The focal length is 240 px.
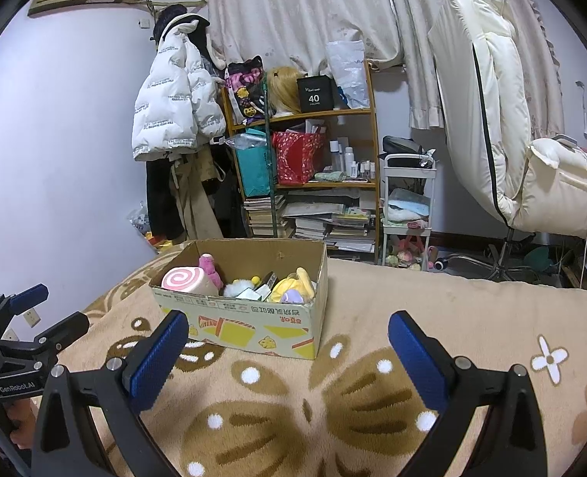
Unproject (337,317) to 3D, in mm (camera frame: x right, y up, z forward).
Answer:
(71, -127, 365)

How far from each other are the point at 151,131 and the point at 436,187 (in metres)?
1.39

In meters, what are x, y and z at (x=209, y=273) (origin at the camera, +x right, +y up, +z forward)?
(-0.142, -0.058, 0.383)

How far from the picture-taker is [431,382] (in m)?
0.06

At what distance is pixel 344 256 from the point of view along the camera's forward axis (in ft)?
3.94

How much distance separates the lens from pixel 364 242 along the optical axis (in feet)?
3.71

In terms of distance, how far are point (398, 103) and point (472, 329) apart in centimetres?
110.3

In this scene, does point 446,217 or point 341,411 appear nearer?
point 341,411

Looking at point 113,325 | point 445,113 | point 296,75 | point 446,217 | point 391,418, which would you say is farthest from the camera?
point 446,217

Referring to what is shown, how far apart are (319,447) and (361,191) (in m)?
1.04

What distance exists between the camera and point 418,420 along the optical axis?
0.609 feet

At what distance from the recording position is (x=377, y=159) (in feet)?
2.95

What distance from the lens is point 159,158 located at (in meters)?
0.93

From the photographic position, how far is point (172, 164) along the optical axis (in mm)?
1056

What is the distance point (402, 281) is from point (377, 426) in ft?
0.93

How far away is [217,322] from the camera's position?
29.6 centimetres

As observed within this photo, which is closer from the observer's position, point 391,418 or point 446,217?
point 391,418
